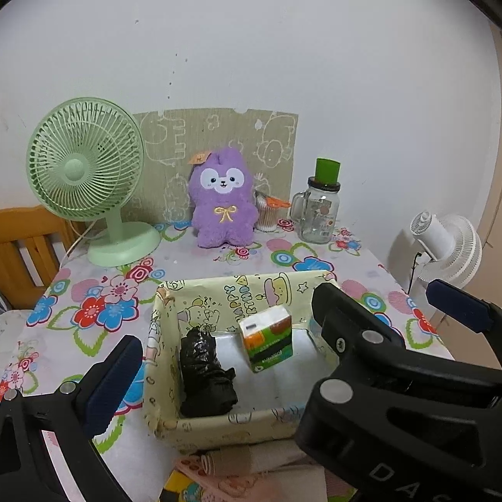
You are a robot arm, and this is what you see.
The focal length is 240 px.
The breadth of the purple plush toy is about 12.5 centimeters.
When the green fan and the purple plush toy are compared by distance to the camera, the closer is the green fan.
